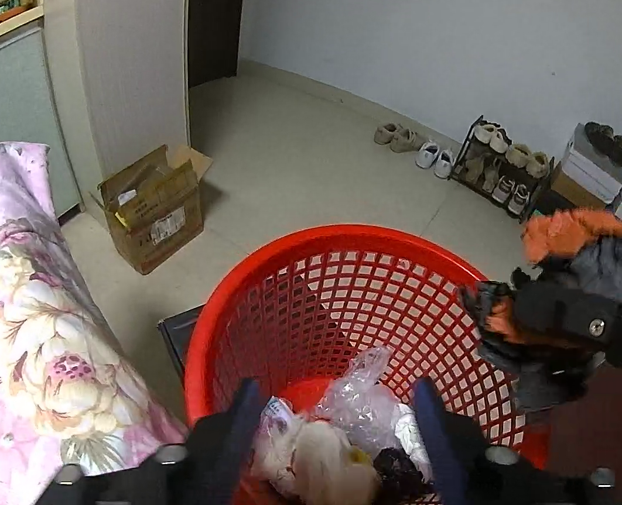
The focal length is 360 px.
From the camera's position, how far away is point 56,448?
102 mm

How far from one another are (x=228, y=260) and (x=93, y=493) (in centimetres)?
102.2

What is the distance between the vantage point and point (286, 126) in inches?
65.51

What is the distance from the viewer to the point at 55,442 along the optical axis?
104 millimetres

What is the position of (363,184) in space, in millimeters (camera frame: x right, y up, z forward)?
(205, 275, 1412)

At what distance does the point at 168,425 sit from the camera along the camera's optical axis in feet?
0.49

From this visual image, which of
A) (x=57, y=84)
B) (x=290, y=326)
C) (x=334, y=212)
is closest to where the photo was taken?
(x=290, y=326)

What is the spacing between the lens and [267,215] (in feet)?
3.98

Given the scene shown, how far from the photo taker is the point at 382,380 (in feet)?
1.01

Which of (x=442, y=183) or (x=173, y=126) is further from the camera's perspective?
(x=442, y=183)

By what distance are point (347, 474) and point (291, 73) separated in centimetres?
215.8

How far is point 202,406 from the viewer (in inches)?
5.57

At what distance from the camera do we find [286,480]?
21.0 cm

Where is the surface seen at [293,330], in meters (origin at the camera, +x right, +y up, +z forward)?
(-0.014, -0.058, 0.268)

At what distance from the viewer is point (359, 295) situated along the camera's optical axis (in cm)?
27.1

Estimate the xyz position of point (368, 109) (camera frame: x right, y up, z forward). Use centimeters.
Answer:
(29.9, 78.4, 183.5)

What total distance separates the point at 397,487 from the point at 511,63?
1.69m

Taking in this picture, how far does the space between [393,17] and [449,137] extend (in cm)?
68.3

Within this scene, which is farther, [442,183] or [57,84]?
[442,183]

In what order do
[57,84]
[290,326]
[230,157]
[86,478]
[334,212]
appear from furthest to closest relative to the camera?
[230,157] → [334,212] → [57,84] → [290,326] → [86,478]

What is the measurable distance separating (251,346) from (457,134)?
174.0 cm

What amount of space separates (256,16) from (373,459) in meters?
2.31

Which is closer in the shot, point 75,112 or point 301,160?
point 75,112
